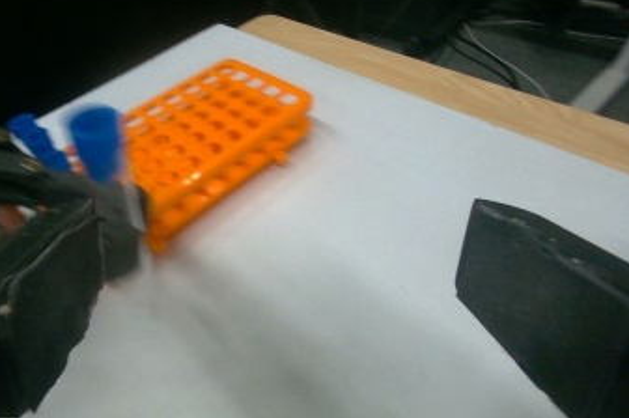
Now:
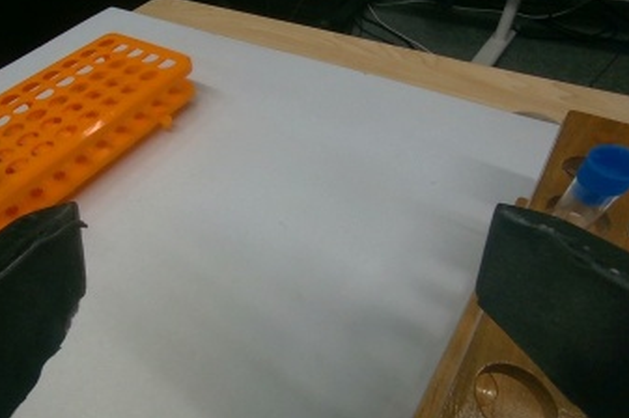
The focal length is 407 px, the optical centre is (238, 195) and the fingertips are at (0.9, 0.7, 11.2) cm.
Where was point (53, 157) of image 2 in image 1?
[176, 188]
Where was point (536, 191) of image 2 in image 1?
out of view
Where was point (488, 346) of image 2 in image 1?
out of view
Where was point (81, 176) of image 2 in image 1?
[197, 207]
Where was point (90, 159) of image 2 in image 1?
[208, 191]
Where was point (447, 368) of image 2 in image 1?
out of view
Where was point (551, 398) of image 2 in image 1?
out of view
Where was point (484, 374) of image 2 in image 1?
out of view
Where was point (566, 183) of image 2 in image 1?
out of view
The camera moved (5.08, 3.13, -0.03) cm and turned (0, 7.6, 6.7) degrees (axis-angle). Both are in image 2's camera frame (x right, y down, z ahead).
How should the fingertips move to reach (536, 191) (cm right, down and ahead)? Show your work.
In image 1: out of view, so can't triangulate
Depth ≈ 18.2 cm
Right of the camera ≈ 13.5 cm
Down from the camera ≈ -0.2 cm
From the fingertips = (right, down, depth) - fingertips = (13.5, -0.2, 18.2) - (0.9, 0.7, 11.2) = (12.6, -0.9, 7.0) cm
Would the fingertips close on that exact spot? no
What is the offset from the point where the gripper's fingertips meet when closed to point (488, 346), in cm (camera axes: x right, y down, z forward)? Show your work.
In image 1: out of view, so can't triangulate
Depth ≈ 14.0 cm
Right of the camera = (x - centre x) × depth / focal length = (488 - 238) × 14.0 / 407 = 8.6 cm
Down from the camera = (y - centre y) × depth / focal length = (346 - 195) × 14.0 / 407 = 5.2 cm
From the fingertips = (right, down, depth) - fingertips = (8.6, 5.2, 14.0) - (0.9, 0.7, 11.2) = (7.7, 4.5, 2.8) cm
Would the fingertips close on that exact spot? no
